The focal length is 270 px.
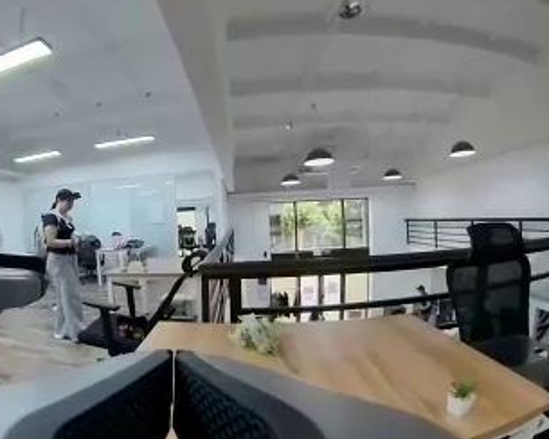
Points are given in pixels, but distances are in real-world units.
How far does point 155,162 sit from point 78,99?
7.114ft

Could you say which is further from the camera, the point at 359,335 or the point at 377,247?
the point at 377,247

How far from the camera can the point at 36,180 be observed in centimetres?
484.7

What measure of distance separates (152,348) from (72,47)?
4011 millimetres

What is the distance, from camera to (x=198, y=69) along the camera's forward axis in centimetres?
153.4

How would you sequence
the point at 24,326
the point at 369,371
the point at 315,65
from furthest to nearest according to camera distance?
the point at 315,65
the point at 24,326
the point at 369,371

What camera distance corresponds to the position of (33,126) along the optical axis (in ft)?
14.35

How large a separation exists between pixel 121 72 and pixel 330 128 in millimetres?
5084

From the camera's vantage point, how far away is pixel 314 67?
14.837 feet

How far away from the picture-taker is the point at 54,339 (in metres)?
2.20

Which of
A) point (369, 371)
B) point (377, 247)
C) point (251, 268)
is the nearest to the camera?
point (369, 371)

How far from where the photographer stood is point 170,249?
5599mm

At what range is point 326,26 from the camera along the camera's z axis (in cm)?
347.3

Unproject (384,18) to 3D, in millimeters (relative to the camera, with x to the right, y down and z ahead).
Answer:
(1690, -2694, 3419)

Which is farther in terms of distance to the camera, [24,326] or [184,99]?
[184,99]

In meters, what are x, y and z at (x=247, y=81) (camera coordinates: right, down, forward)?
(-0.378, -2.506, 4.737)

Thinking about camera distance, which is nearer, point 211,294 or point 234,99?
point 211,294

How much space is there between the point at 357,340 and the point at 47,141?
7311 mm

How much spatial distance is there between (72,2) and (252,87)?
10.929 ft

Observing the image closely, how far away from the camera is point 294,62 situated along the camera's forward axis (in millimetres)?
4290

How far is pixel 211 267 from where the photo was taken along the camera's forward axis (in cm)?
129.4

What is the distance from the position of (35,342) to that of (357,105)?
277.72 inches

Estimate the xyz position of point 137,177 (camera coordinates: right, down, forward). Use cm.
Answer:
(-299.5, -98.8, 551.1)
